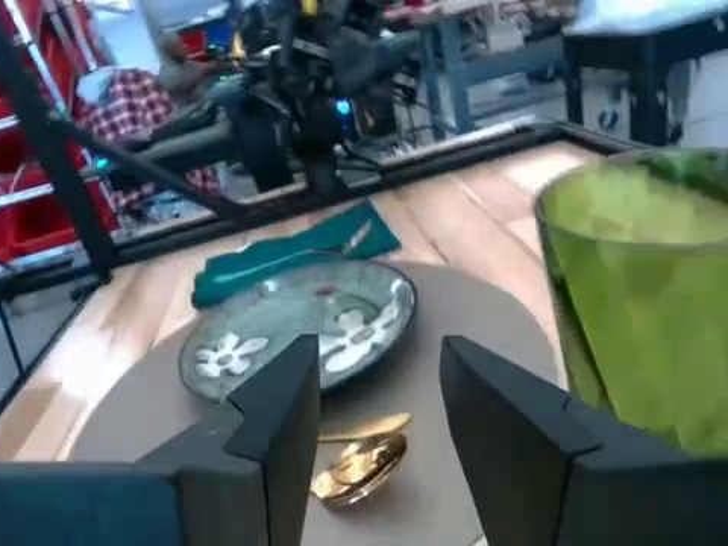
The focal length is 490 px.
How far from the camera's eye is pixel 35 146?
0.657 m

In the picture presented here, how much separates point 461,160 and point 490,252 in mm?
308

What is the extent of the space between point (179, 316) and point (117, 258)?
0.932 ft

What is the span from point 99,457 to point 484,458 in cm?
36.3

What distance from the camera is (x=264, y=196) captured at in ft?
2.678

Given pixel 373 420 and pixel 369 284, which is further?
pixel 369 284

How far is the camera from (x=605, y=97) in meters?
1.941

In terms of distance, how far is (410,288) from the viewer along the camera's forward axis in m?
0.425

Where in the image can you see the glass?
(666, 288)

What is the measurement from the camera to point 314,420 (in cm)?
9.6

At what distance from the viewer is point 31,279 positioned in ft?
2.396

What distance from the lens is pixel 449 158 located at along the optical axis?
781 millimetres

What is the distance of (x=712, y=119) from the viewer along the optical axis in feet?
9.827

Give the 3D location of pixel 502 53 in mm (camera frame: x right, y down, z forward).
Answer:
(735, -1166, 2656)

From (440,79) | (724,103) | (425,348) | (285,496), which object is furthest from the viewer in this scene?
(724,103)

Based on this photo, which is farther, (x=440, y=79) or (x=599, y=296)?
(x=440, y=79)

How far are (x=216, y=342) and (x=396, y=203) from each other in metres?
0.334

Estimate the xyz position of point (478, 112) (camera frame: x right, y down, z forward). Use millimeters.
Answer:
(666, -936, 2922)
